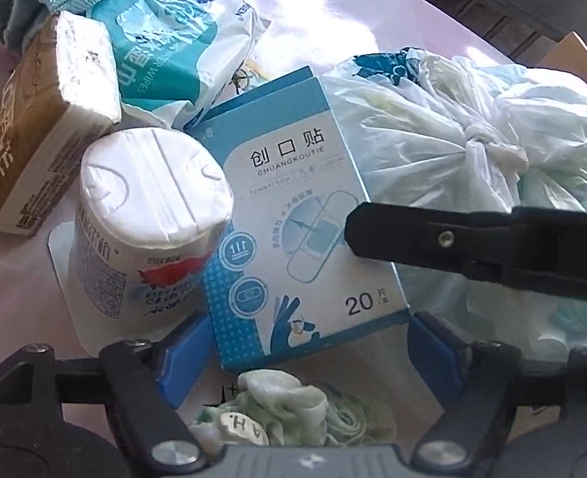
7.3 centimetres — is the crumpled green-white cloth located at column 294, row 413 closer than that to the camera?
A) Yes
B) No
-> B)
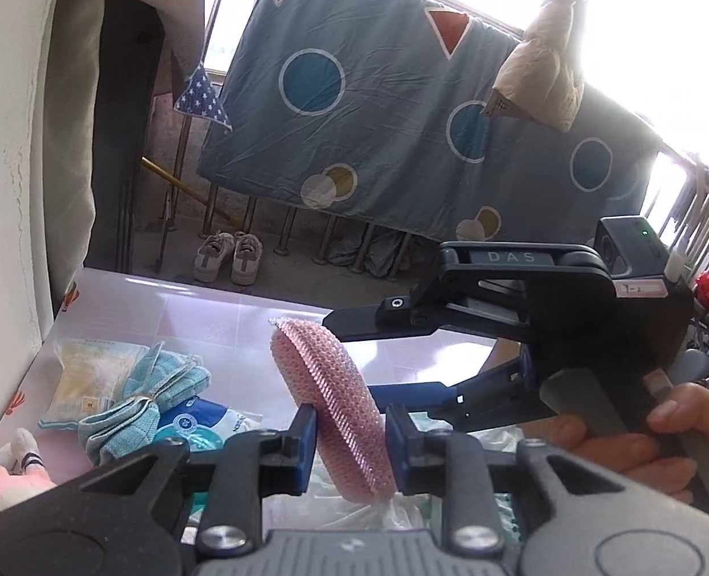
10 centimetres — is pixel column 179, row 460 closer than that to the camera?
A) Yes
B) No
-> A)
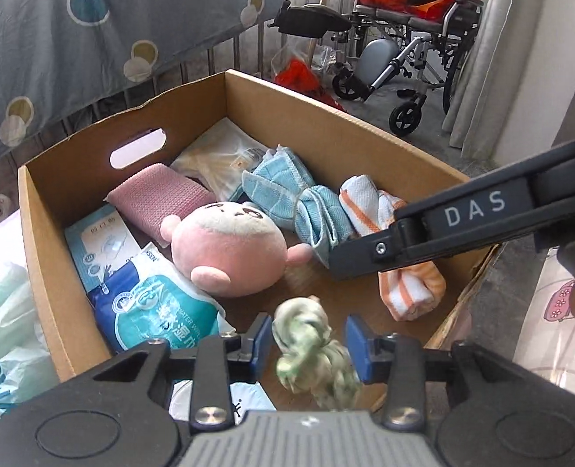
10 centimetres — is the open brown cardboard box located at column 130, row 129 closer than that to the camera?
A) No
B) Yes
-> A)
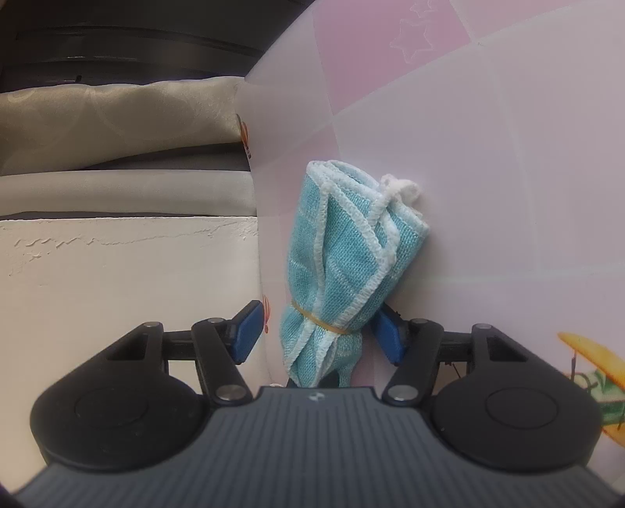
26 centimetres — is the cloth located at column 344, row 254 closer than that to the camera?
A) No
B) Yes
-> B)
